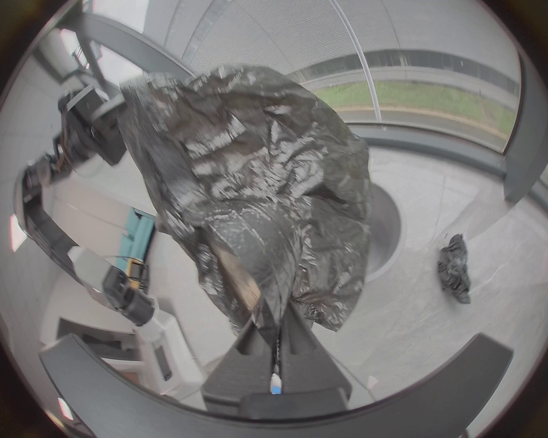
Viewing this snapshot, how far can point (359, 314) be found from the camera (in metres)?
0.366

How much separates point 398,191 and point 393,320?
407mm

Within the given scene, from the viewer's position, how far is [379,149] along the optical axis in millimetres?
486

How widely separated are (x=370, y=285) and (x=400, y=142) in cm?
52.0

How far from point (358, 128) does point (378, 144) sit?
117 mm

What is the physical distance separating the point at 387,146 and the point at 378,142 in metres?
0.043

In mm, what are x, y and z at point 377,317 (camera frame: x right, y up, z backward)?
(306, -288, -330)

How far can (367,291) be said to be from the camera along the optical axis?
37.6cm

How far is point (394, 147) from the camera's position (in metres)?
0.442

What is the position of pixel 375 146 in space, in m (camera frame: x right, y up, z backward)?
(0.421, 0.305, -0.500)

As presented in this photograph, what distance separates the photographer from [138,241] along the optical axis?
9.000 ft

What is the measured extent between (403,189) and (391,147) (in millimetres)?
193

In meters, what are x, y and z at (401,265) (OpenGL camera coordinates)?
(0.376, -0.134, -0.340)

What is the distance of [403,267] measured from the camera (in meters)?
0.334

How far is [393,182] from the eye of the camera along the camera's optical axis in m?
0.423

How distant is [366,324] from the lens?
13.39 inches

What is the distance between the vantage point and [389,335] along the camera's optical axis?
11.28 inches
